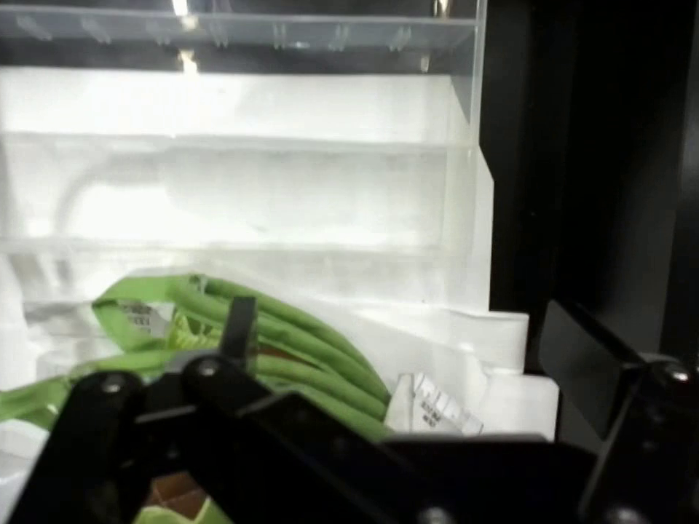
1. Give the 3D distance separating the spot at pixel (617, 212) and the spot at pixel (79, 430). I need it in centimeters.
From the spot at pixel (617, 212) to the spot at pixel (79, 430) it is 18.9 cm.
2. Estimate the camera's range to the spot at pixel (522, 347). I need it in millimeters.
The spot at pixel (522, 347) sits 244 mm from the camera.
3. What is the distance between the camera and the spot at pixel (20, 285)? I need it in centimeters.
In this image, the depth of the spot at pixel (20, 285) is roughly 21.5 cm.
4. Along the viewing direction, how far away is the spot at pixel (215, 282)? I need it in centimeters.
The spot at pixel (215, 282) is at a depth of 22.0 cm.
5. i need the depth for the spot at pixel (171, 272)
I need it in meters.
Measured from the camera, the spot at pixel (171, 272) is 0.220 m away.
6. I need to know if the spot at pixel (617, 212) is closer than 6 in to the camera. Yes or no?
no
